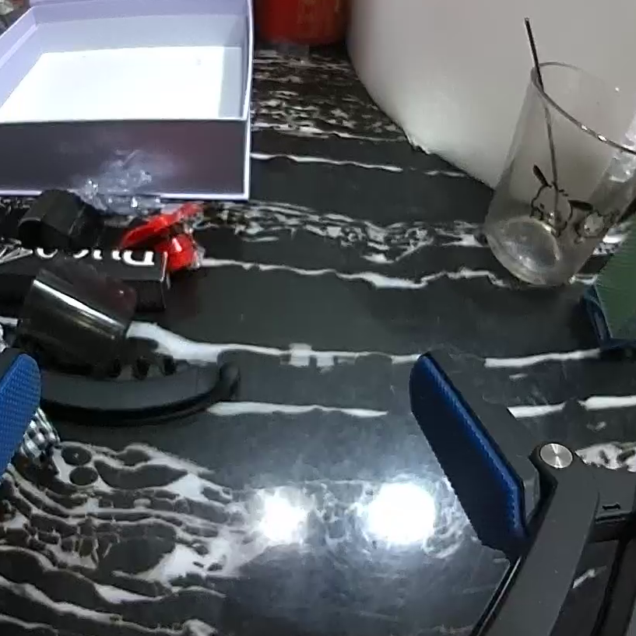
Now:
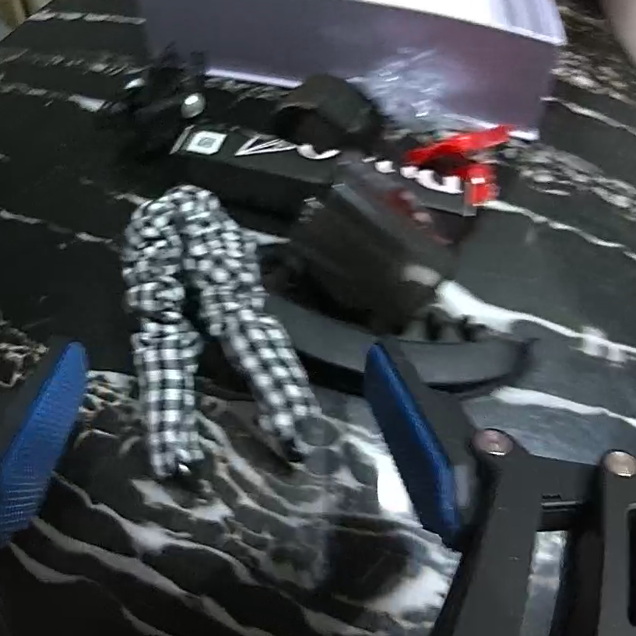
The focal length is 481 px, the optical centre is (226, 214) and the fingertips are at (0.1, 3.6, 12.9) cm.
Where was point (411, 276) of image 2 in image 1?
[102, 334]
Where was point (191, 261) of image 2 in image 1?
out of view
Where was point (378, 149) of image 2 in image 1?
[99, 239]
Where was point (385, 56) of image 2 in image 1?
[107, 159]
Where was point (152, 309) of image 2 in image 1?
out of view
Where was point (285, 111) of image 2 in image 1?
[24, 225]
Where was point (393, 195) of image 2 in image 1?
[90, 276]
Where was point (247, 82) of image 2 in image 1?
[11, 196]
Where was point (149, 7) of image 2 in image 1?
out of view
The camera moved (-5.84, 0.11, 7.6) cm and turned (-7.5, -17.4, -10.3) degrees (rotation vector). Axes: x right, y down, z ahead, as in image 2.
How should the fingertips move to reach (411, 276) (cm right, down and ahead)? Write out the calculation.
Match in image 1: (102, 334)
Lens distortion: too large to triangulate
Estimated depth ≈ 15.0 cm
Right of the camera ≈ 6.1 cm
Down from the camera ≈ 2.1 cm
Offset = (right, down, depth) - fingertips = (6.1, 2.1, 15.0) - (0.1, 3.6, 12.9) = (6.0, -1.5, 2.1) cm
Would the fingertips close on that exact spot? no
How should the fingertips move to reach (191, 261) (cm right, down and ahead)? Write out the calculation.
Match in image 1: out of view, so can't triangulate
Estimated depth ≈ 16.6 cm
Right of the camera = (x - centre x) · depth / focal length = (191 - 226) · 16.6 / 481 = -1.2 cm
Down from the camera = (y - centre y) · depth / focal length = (261 - 214) · 16.6 / 481 = 1.6 cm
Offset = (right, down, depth) - fingertips = (-1.2, 1.6, 16.6) - (0.1, 3.6, 12.9) = (-1.3, -2.0, 3.7) cm
Would the fingertips close on that exact spot? no
